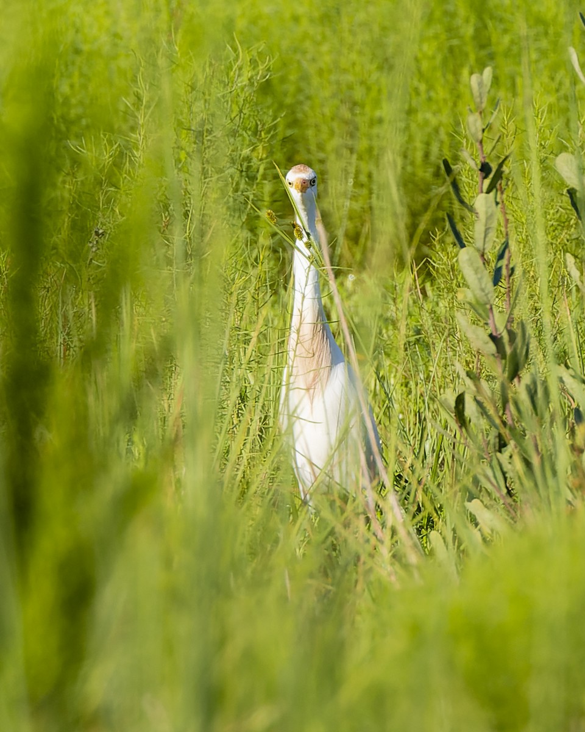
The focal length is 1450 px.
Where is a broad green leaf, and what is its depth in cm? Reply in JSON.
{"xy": [485, 222], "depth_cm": 165.4}
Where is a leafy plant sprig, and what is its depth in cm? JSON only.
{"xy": [490, 322], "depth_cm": 167.3}
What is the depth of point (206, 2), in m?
1.258
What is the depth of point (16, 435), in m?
1.177
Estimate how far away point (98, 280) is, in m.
1.214
